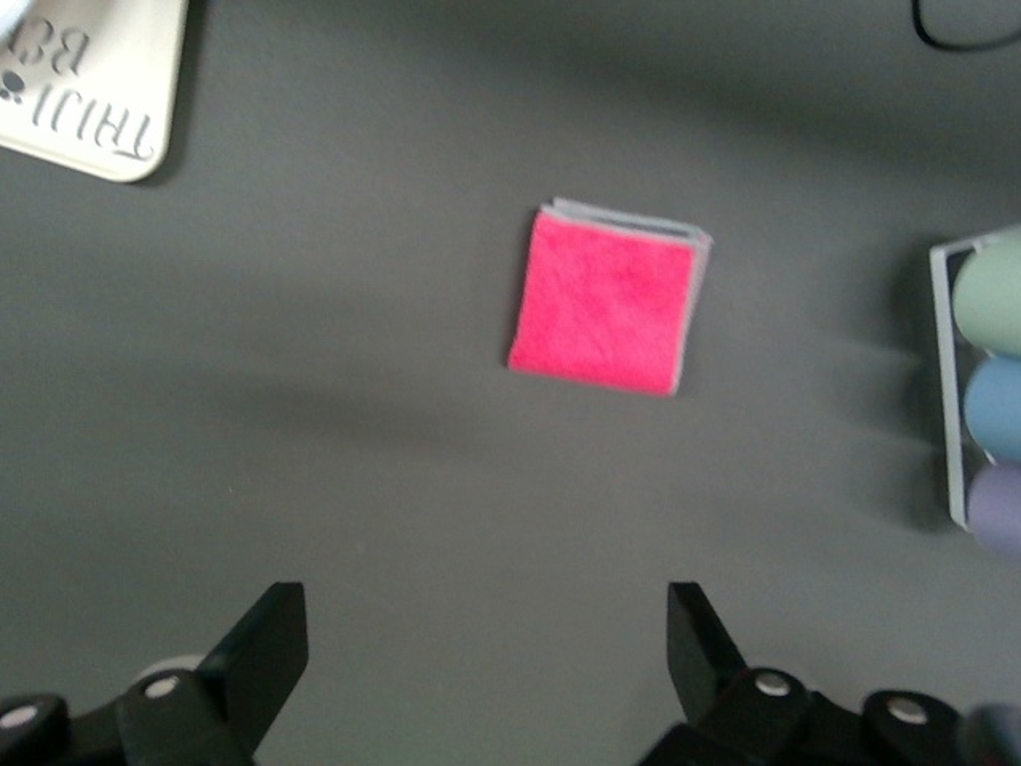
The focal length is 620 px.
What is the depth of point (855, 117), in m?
0.409
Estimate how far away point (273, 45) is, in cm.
40.1
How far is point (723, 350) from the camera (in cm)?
45.4
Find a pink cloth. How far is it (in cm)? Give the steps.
Position in the image: (607, 305)
Edges: (523, 281), (692, 313)
Apparent size = sqrt((692 - 523)^2 + (313 - 281)^2) = 172 px
Actual size ≈ 12.1 cm
Depth = focal length * actual size / apparent size = 620 * 12.1 / 172 = 43.6 cm
